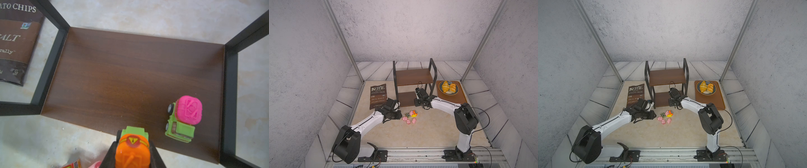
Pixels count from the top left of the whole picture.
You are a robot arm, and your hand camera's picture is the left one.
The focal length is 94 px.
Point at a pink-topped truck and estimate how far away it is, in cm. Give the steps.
Position in the image: (183, 119)
Edge pixels: (176, 139), (189, 96)
Apparent size = sqrt((189 - 176)^2 + (139 - 96)^2) = 45 px
True size: about 5.3 cm
Depth = focal length * true size / apparent size = 94 * 5.3 / 45 = 11.1 cm
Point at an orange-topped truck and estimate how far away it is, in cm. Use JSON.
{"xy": [132, 152], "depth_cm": 6.2}
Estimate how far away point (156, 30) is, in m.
0.207
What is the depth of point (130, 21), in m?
0.218
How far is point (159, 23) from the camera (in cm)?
20.9
